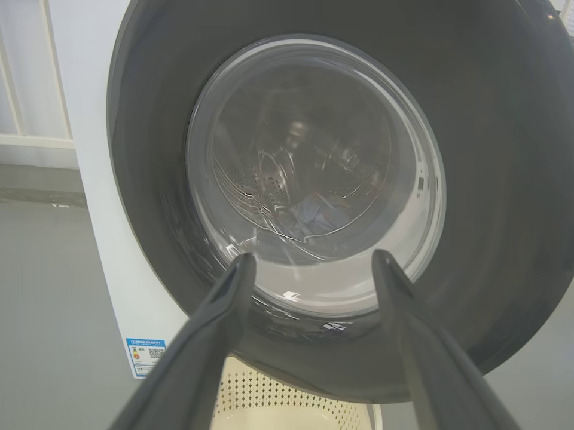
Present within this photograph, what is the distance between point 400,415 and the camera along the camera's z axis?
0.537m

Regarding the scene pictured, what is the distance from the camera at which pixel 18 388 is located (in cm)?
55.8

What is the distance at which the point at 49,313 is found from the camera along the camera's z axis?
69.5cm

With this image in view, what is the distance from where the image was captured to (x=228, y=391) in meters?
0.527

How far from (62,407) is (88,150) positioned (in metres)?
0.470

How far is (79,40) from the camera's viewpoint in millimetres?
323

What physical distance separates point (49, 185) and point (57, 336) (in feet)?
1.797

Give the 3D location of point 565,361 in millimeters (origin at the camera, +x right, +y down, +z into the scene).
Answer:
(700, 373, 641)

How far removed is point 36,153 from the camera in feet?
3.399

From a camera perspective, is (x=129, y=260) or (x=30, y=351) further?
(x=30, y=351)

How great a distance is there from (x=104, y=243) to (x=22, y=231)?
65.0cm

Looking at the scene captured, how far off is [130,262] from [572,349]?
1.052 metres

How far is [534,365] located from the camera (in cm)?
63.4

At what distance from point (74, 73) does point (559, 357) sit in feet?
3.660

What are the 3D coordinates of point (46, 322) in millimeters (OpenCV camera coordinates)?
(-522, 234, 679)

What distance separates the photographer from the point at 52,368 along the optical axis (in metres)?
0.599

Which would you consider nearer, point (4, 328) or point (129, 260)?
point (129, 260)

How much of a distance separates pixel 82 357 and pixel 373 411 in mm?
577

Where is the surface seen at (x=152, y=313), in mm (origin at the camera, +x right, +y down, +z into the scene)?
(-217, 161, 501)

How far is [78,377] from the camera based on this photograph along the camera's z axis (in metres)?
0.590
